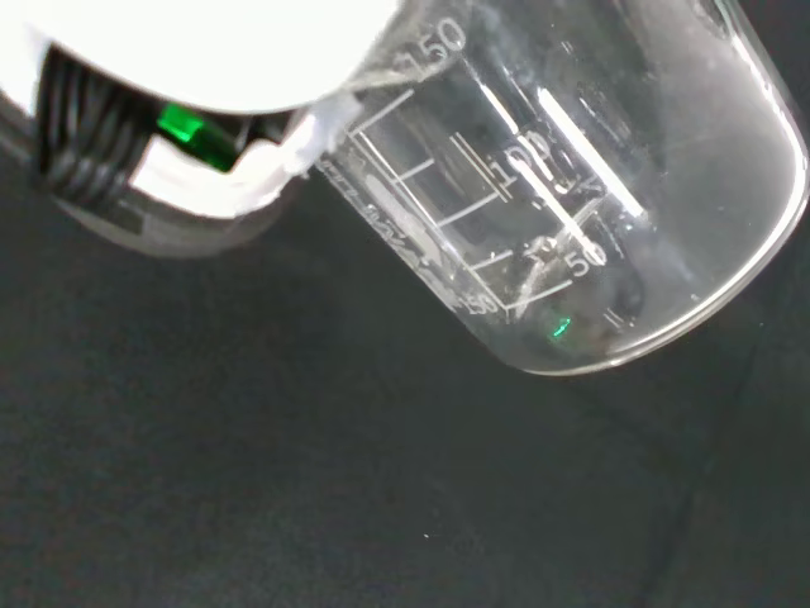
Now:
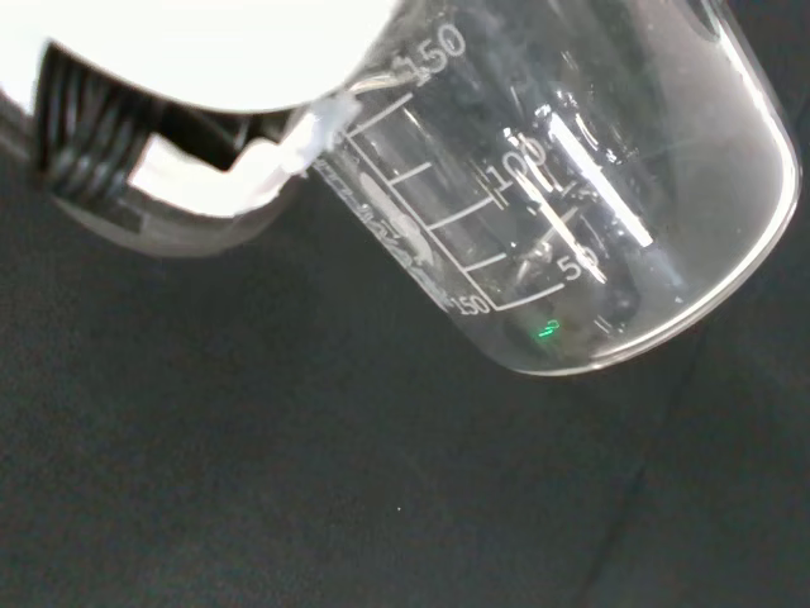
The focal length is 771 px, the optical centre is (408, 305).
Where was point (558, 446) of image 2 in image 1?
[596, 471]
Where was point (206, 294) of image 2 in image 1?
[224, 311]
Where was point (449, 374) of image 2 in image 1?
[477, 394]
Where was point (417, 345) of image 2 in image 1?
[442, 363]
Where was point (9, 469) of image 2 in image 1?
[23, 490]
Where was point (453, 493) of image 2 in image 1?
[484, 520]
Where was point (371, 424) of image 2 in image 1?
[396, 446]
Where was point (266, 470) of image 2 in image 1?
[286, 493]
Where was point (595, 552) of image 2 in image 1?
[639, 586]
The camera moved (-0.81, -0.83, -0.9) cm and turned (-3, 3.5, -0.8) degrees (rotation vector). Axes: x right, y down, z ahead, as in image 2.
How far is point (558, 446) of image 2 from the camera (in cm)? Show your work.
Same point in image 1: (596, 471)
Lens distortion: small
Without the rotation = (596, 471) rotated by (3, -3.5, 0.8) degrees = (543, 430)
Disparity in y = 430 - 446 = -16 px
Pixels from centre = 430 - 305 = 125 px
Depth = (focal length × move down - pixels from centre × move ahead) / disparity = (771 × (-0.83) - 125 × (-0.9)) / (-16) = (-639.93 - (-112.5)) / (-16) = -527.43 / (-16) = 33.0 cm
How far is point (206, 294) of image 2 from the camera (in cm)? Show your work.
Same point in image 1: (224, 311)
Lens distortion: small
Without the rotation = (224, 311) rotated by (3, -3.5, 0.8) degrees = (173, 267)
Disparity in x = 173 - 206 = -33 px
Pixels from centre = 173 - 408 = -235 px
Depth = (focal length × move right - pixels from centre × move ahead) / disparity = (771 × (-0.81) - (-235) × (-0.9)) / (-33) = (-624.51 - 211.5) / (-33) = -836.01 / (-33) = 25.3 cm
